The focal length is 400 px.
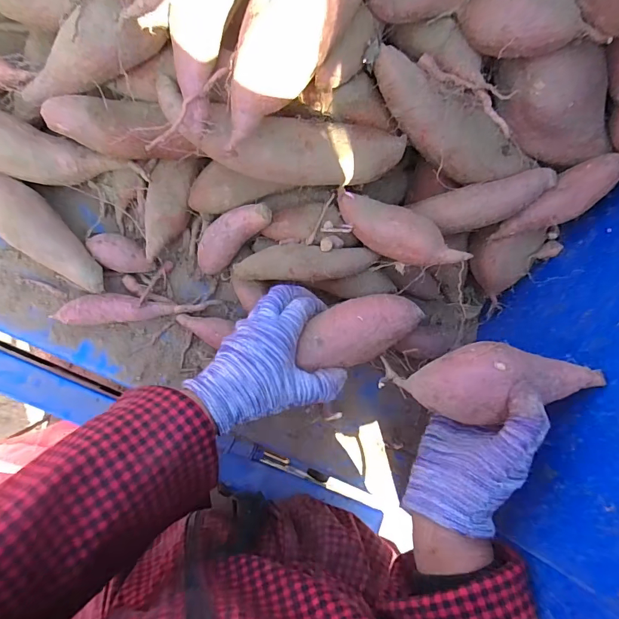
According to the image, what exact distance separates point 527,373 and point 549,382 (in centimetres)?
2.2

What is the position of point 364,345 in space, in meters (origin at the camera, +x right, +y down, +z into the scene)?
(0.047, 0.030, 0.342)

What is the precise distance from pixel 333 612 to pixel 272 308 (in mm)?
222

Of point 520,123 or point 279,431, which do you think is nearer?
point 520,123

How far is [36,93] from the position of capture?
1.215ft

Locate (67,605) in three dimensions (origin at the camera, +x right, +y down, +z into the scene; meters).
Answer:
(-0.176, 0.215, 0.294)

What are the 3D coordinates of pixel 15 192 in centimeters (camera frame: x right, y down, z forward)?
(-28.4, -11.3, 39.0)

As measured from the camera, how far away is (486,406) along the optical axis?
293 mm

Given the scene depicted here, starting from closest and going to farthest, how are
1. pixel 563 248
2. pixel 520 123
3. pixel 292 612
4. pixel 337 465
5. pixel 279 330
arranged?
pixel 292 612
pixel 279 330
pixel 520 123
pixel 563 248
pixel 337 465

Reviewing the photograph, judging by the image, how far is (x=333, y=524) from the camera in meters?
0.392

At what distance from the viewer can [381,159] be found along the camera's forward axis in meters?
0.381

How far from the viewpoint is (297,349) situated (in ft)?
1.159

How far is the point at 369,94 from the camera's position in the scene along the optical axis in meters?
0.380

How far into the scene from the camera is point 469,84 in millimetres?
343

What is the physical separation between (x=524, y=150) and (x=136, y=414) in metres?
0.417

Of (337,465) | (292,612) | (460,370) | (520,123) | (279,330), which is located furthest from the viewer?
(337,465)

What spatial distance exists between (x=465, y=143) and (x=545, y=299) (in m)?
0.178

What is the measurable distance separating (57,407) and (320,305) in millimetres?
305

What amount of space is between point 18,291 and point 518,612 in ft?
1.699

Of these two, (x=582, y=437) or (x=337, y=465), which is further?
(x=337, y=465)

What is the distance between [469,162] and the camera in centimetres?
38.4

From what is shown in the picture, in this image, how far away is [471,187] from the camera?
39.4 cm

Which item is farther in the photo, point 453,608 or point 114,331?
point 114,331
